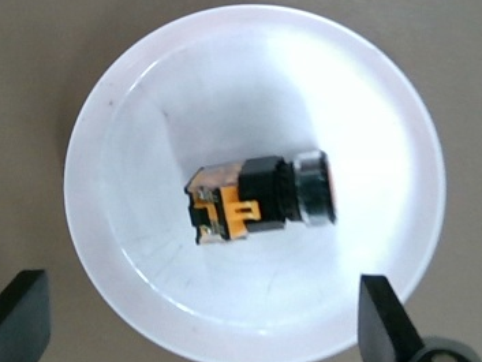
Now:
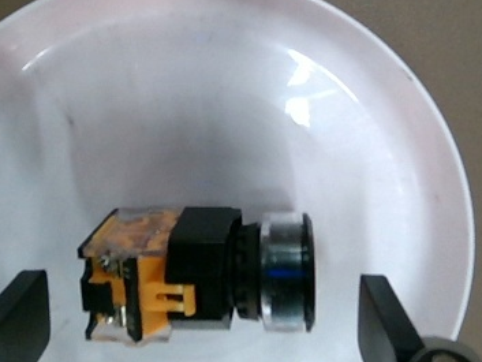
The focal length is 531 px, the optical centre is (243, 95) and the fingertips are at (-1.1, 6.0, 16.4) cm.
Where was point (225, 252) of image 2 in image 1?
[274, 179]
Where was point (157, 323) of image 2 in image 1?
[238, 227]
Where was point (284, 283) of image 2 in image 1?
[313, 194]
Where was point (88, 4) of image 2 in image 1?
[166, 39]
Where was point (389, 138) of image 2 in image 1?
[376, 96]
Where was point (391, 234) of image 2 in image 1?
[384, 158]
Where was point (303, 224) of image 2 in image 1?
[321, 158]
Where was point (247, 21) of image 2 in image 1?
[268, 33]
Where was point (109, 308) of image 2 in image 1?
[208, 223]
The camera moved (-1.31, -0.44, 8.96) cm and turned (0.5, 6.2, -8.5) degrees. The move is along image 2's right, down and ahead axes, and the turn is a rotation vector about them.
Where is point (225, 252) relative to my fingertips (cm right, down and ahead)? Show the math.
Match in image 1: (274, 179)
Lens distortion: small
Corrected for the turn = (274, 179) rotated by (-0.5, -6.2, 8.5) degrees = (204, 183)
Parallax in y = 183 - 252 = -69 px
Pixels from centre = 183 - 95 = 88 px
Depth = (focal length · move down - pixels from centre · move ahead) / parallax = (531 · (-0.44) - 88 · 8.96) / (-69) = (-233.64 - 788.48) / (-69) = -1022.12 / (-69) = 14.8 cm
Right of the camera = (x - centre x) · depth / focal length = (225 - 243) · 14.8 / 531 = -0.5 cm
Down from the camera = (y - centre y) · depth / focal length = (252 - 95) · 14.8 / 531 = 4.4 cm
From the fingertips = (right, down, depth) - fingertips = (-0.5, 4.4, 14.8) - (-1.1, 6.0, 16.4) = (0.6, -1.6, -1.6) cm
If I closed now, would that point be between the fingertips? maybe
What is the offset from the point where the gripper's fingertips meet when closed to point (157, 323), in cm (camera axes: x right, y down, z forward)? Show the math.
Match in image 1: (238, 227)
Lens distortion: small
Corrected for the turn = (238, 227) rotated by (-0.5, -6.2, 8.5) degrees = (160, 227)
Parallax in y = 227 - 323 = -96 px
Pixels from centre = 227 - 95 = 132 px
Depth = (focal length · move down - pixels from centre · move ahead) / parallax = (531 · (-0.44) - 132 · 8.96) / (-96) = (-233.64 - 1182.72) / (-96) = -1416.36 / (-96) = 14.8 cm
Right of the camera = (x - centre x) · depth / focal length = (157 - 243) · 14.8 / 531 = -2.4 cm
Down from the camera = (y - centre y) · depth / focal length = (323 - 95) · 14.8 / 531 = 6.4 cm
From the fingertips = (right, down, depth) - fingertips = (-2.4, 6.4, 14.8) - (-1.1, 6.0, 16.4) = (-1.3, 0.4, -1.6) cm
If I closed now, would that point be between the fingertips? yes
